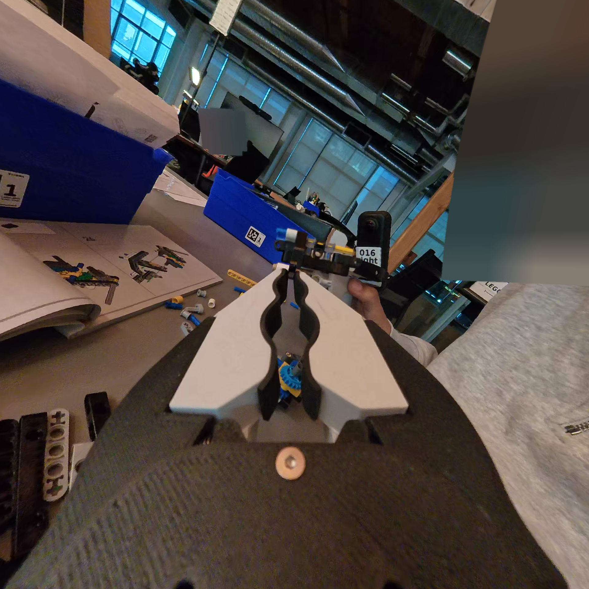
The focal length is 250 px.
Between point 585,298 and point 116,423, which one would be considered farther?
point 585,298

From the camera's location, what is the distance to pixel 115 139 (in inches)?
8.56

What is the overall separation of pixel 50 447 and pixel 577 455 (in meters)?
0.299

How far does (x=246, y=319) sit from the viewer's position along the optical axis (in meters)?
0.094

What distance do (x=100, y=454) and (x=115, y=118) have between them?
265 millimetres

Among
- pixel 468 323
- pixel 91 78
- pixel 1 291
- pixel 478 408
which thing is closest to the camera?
pixel 1 291

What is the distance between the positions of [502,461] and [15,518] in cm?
27.8

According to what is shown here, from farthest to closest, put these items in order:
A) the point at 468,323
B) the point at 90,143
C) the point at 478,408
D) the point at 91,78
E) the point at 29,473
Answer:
the point at 468,323
the point at 478,408
the point at 90,143
the point at 91,78
the point at 29,473

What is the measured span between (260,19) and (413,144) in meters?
3.201

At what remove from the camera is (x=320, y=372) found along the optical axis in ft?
0.243

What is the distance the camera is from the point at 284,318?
36.1 cm

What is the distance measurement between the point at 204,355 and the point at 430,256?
178.5 centimetres

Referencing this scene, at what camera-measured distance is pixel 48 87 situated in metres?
0.164

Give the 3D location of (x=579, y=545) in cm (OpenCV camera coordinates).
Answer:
(15.7, 13.8, 13.6)

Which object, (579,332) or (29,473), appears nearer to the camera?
(29,473)

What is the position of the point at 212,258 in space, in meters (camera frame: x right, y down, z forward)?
(-0.126, -0.054, 0.382)

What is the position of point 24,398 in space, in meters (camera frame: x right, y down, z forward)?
(-0.127, 0.049, 0.117)

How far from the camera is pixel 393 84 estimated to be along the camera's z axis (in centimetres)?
374.3

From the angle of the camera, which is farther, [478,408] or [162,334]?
[478,408]

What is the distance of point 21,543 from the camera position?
81 millimetres

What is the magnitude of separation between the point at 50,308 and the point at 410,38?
4.518 meters

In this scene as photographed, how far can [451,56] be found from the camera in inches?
87.40

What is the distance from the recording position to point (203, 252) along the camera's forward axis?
38.2 cm
